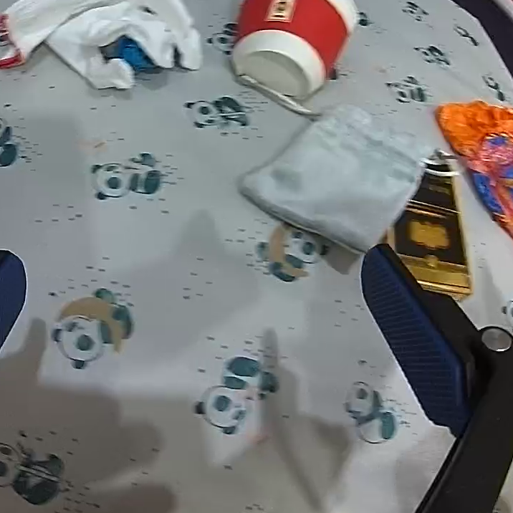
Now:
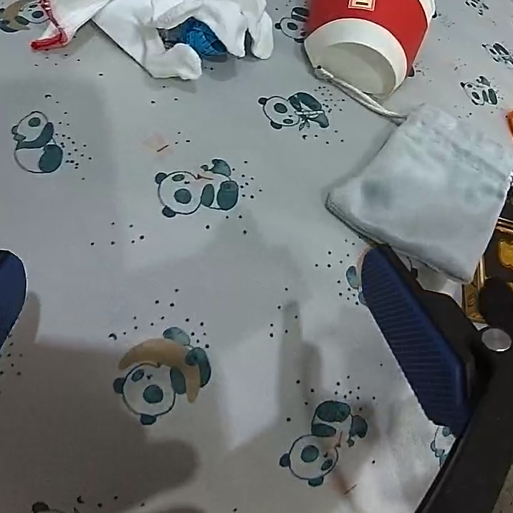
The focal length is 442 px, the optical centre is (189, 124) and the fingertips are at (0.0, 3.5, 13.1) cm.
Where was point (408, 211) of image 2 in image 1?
[316, 194]
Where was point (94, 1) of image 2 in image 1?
[44, 25]
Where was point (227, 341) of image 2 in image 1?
[148, 301]
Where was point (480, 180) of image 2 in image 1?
[391, 167]
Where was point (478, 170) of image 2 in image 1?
[390, 158]
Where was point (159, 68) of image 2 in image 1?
[99, 80]
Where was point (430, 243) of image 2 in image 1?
[334, 220]
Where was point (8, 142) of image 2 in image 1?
out of view
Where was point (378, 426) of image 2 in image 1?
[289, 384]
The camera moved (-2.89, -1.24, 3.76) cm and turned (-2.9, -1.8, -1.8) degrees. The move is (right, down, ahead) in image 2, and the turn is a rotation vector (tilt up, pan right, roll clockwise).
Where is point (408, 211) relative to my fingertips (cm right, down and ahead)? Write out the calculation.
Same point in image 1: (316, 194)
Lens distortion: too large to triangulate
Depth ~ 18.2 cm
Right of the camera ~ 10.0 cm
Down from the camera ~ 4.0 cm
Offset = (right, down, depth) - fingertips = (10.0, 4.0, 18.2) - (0.0, 3.5, 13.1) = (10.0, 0.5, 5.1) cm
Between the fingers? no
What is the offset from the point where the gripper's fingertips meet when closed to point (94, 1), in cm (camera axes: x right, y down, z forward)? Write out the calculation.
Same point in image 1: (44, 25)
Lens distortion: too large to triangulate
Depth ~ 20.9 cm
Right of the camera ~ -4.7 cm
Down from the camera ~ -6.1 cm
Offset = (right, down, depth) - fingertips = (-4.7, -6.1, 20.9) - (0.0, 3.5, 13.1) = (-4.7, -9.6, 7.8) cm
Between the fingers? no
